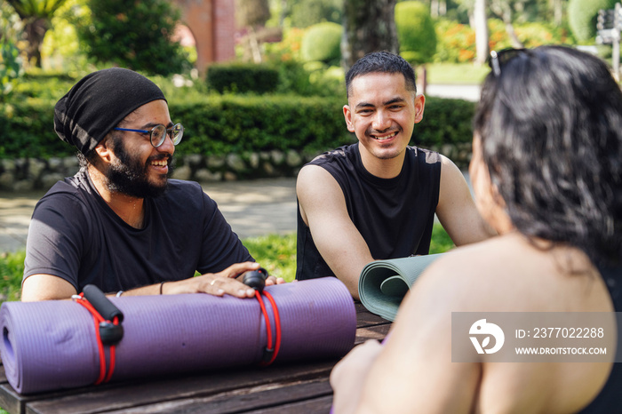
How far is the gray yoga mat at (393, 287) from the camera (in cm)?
244.7
